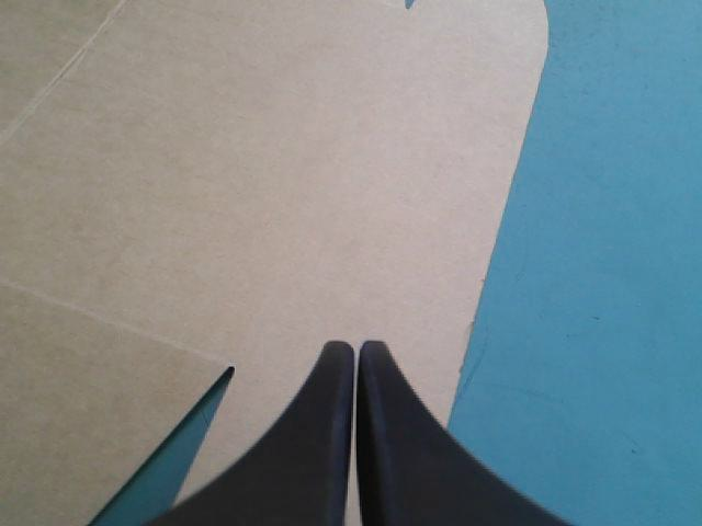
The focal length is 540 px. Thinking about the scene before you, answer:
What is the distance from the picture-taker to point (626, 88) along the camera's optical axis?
1.183ft

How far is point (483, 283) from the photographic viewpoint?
0.285m

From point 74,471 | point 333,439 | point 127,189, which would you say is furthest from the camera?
point 127,189

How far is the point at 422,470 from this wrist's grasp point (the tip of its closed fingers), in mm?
51

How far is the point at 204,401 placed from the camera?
0.805 ft

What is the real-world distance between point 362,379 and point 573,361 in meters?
0.202

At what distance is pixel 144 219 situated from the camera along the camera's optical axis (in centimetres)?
28.9

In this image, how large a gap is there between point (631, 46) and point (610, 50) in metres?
0.017

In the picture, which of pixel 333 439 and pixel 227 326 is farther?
pixel 227 326

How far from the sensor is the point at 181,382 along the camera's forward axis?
249 mm

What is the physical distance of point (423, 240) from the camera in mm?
294

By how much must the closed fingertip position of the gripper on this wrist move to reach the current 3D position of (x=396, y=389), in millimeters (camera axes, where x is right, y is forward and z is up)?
(7, -27, 5)

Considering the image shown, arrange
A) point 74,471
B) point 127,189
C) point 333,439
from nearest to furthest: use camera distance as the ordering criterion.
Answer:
1. point 333,439
2. point 74,471
3. point 127,189

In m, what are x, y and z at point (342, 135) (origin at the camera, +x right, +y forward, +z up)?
(-0.004, 0.326, 0.062)

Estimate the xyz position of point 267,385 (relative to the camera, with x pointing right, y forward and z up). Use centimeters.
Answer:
(-3.8, 25.1, -6.8)

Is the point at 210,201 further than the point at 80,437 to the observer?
Yes

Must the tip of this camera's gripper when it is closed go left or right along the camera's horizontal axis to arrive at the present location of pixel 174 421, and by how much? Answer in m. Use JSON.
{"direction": "left", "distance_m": 0.078}

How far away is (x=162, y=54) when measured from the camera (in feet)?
1.139

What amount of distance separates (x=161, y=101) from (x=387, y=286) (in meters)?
0.178

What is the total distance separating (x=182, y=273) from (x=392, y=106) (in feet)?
0.535

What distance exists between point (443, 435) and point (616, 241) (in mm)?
259

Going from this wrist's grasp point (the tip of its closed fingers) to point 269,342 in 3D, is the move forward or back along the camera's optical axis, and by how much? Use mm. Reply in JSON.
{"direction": "forward", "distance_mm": 138}

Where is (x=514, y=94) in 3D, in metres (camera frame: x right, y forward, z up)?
(0.107, 0.351, 0.092)

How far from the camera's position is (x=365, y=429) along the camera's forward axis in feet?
0.312

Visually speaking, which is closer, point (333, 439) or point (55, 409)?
point (333, 439)

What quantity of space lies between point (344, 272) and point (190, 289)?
78 mm

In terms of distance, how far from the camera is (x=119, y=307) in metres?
0.264
